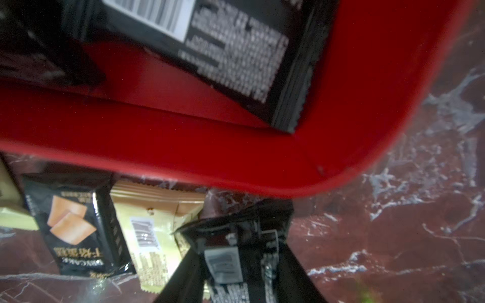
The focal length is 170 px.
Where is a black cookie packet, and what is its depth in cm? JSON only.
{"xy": [69, 203], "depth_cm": 9.8}
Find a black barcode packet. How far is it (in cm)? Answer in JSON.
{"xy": [250, 45], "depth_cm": 6.1}
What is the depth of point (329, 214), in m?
0.110
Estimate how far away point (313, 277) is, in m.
0.130
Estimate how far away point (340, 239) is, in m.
0.116
